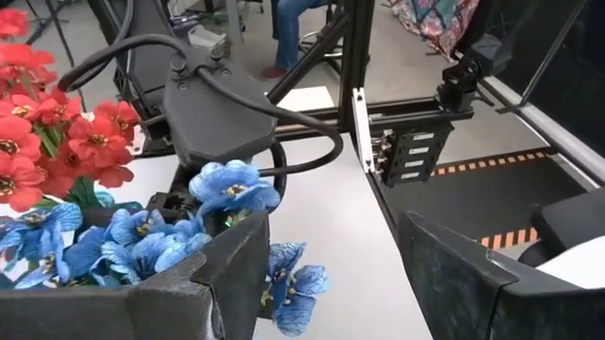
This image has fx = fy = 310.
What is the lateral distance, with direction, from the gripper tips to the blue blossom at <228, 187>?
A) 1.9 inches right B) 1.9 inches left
B)
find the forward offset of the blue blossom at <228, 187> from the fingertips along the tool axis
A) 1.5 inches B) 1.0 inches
A)
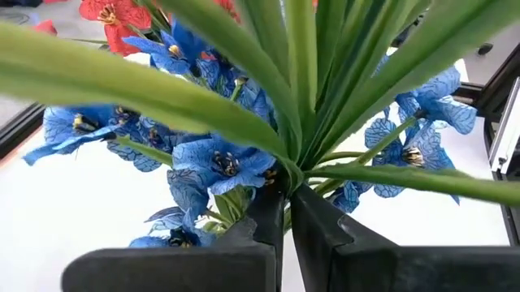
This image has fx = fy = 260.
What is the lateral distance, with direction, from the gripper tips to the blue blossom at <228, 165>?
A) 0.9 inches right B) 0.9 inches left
B)
